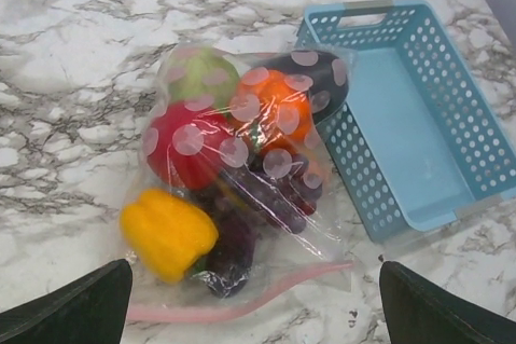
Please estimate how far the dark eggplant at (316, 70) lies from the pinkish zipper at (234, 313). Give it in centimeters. Roughly 23.4 cm.
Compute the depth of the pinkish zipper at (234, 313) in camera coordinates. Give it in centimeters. Roughly 37.0 cm.
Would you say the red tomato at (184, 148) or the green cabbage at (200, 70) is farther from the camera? The green cabbage.
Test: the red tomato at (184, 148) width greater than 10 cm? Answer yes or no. No.
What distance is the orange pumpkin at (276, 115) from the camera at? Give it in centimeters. Roughly 36.3 cm.
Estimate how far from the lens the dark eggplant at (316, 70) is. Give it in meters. Roughly 0.393 m.
